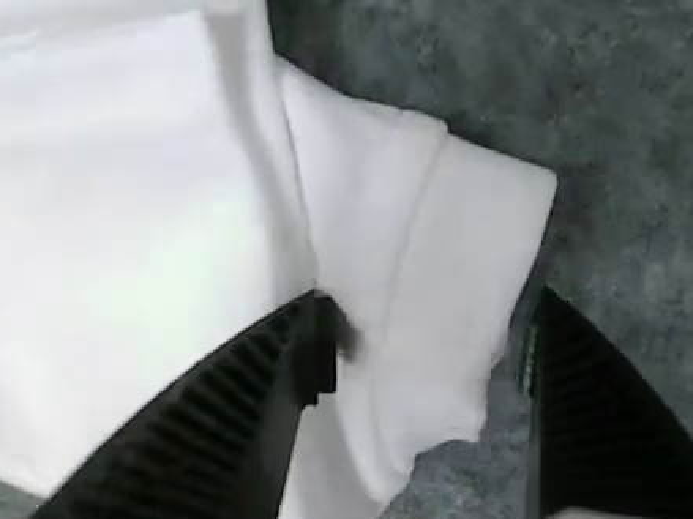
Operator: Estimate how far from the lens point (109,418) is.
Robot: The camera is 15.4 cm from point (109,418).
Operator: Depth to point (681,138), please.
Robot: Estimated at 11.8 cm.
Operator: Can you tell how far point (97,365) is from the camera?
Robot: Its depth is about 15.1 cm.
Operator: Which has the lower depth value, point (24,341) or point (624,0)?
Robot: Point (624,0), by the look of it.
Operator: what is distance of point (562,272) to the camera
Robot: I'd estimate 13.2 cm.
